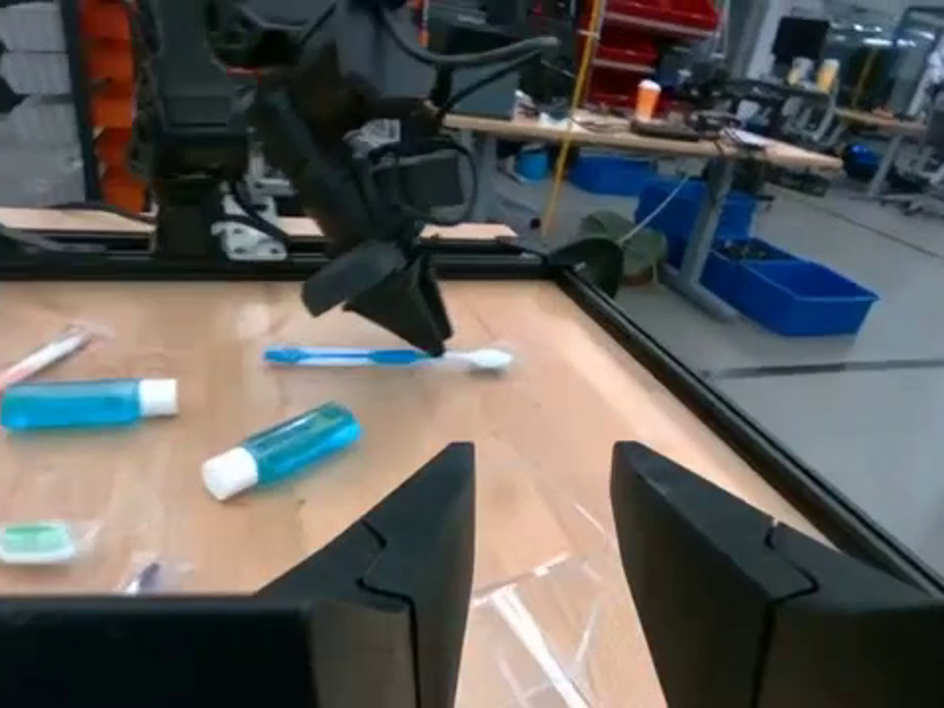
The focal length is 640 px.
1. If you cut out the white cap at [231, 472] and the blue-bristled toothbrush at [484, 360] and pasted them in a row keeping their left-to-right order, which would be leftmost, the white cap at [231, 472] or the blue-bristled toothbrush at [484, 360]?
[1] the blue-bristled toothbrush
[2] the white cap
2
2. Passing an item from the spot of the white cap at [231, 472] to the spot of the green-bristled toothbrush at [30, 543], which image direction does it move: left or right?
[1] right
[2] left
2
3. Which way would a fan aimed from the green-bristled toothbrush at [30, 543] at the blue-bristled toothbrush at [484, 360] push the air, right or left as seen by the camera?
[1] left
[2] right
2
4. A gripper starting at the camera moves straight at a fixed speed. Which of the green-bristled toothbrush at [30, 543] or the blue-bristled toothbrush at [484, 360] takes less time to reach?
[1] the blue-bristled toothbrush
[2] the green-bristled toothbrush
2
5. Which of the blue-bristled toothbrush at [484, 360] or the white cap at [231, 472] could the wrist camera touch with a shorter straight move?
[1] the blue-bristled toothbrush
[2] the white cap
2
6. With y growing downward, would a filter keeping objects whose y is smaller than the y of the green-bristled toothbrush at [30, 543] keep the blue-bristled toothbrush at [484, 360]?
[1] no
[2] yes
2
